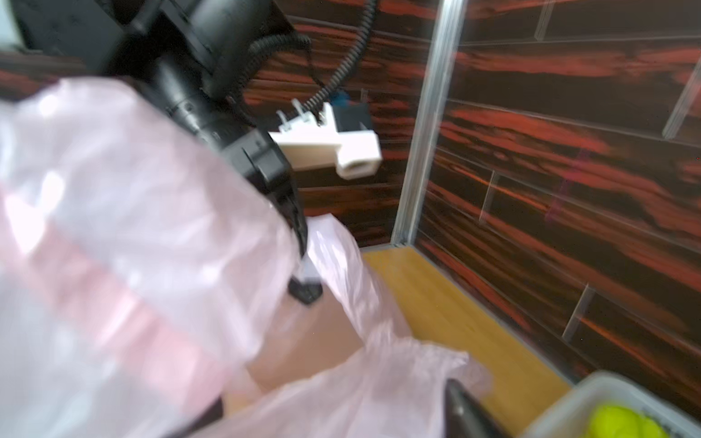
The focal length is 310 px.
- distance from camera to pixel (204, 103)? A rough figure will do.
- Somewhere near 9 in.
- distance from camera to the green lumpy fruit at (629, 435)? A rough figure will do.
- Somewhere near 13 in.
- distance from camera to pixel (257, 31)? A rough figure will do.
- Somewhere near 8 in.
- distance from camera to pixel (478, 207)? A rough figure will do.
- Somewhere near 28 in.
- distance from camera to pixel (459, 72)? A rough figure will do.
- Somewhere near 29 in.
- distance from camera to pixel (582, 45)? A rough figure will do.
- Somewhere near 20 in.
